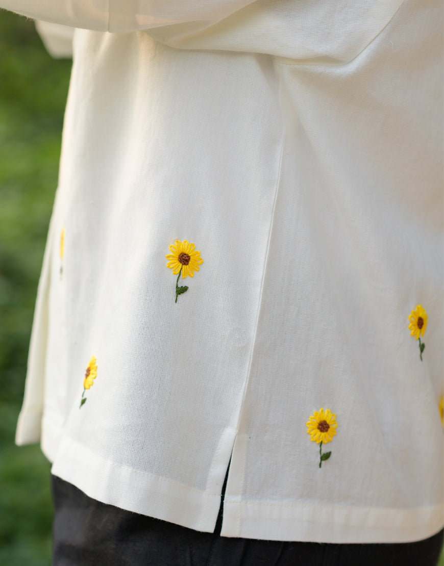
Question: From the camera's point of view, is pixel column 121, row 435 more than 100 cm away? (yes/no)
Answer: no

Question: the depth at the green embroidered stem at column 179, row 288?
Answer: 72.7 cm

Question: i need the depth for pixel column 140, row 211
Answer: 74.6 cm

